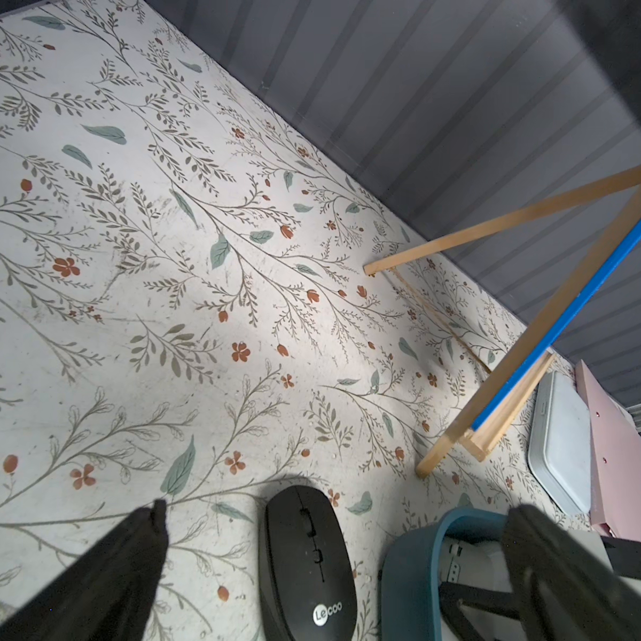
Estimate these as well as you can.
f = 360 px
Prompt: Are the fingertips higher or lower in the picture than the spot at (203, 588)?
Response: higher

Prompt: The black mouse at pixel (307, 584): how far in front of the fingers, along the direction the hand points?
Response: 62 mm

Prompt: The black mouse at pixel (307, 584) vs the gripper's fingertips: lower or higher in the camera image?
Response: lower

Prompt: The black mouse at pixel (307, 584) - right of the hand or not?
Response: no

